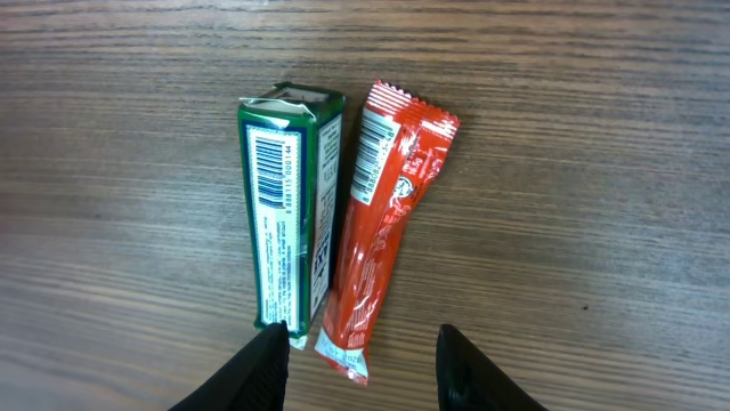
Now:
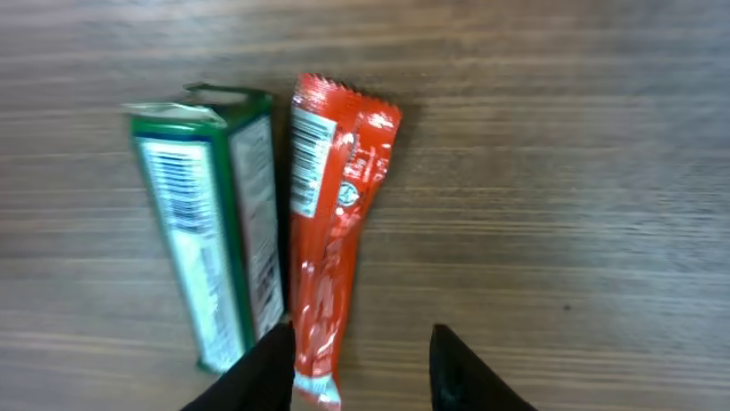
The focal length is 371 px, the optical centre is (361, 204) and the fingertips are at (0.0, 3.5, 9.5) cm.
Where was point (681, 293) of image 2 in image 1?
[692, 305]
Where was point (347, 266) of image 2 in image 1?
[390, 252]
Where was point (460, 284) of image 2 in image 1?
[490, 278]
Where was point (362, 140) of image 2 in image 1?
[421, 142]
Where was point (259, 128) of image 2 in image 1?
[334, 124]
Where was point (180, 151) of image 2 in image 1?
[277, 138]
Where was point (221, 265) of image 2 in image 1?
[292, 237]
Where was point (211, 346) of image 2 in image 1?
[271, 308]
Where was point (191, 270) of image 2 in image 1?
[266, 239]
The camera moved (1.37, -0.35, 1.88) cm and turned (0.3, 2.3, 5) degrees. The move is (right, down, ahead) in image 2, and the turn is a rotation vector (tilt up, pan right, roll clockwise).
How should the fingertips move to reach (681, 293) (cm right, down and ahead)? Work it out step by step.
Match in image 1: (692, 305)
Lens distortion: small, but the shift is too small to rely on once the turn is undone
Estimated depth ≈ 14.2 cm
Right of the camera ≈ 12.4 cm
Down from the camera ≈ 3.5 cm
From the fingertips = (right, down, depth) − fingertips = (12.4, 3.5, 14.2) − (0.0, 3.5, 9.5) = (12.4, 0.0, 4.7) cm
Between the fingers? no
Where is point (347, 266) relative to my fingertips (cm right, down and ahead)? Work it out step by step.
Match in image 1: (390, 252)
Lens distortion: small
With the camera's turn undone = (390, 252) rotated by (-0.3, -2.3, -5) degrees = (379, 252)
Parallax in x = 379 − 347 = 32 px
Pixels from centre = 379 − 361 = 18 px
Depth = (focal length × move right − pixels from centre × move ahead) ÷ parallax = (371 × 1.37 − 18 × 1.88) ÷ 32 = (508.27 − 33.84) ÷ 32 = 474.43 ÷ 32 = 14.8 cm
Right of the camera = (x − centre x) × depth ÷ focal length = (347 − 361) × 14.8 ÷ 371 = -0.6 cm
Down from the camera = (y − centre y) × depth ÷ focal length = (266 − 204) × 14.8 ÷ 371 = 2.5 cm
From the fingertips = (right, down, depth) − fingertips = (-0.6, 2.5, 14.8) − (0.0, 3.5, 9.5) = (-0.6, -1.0, 5.3) cm
Between the fingers? no
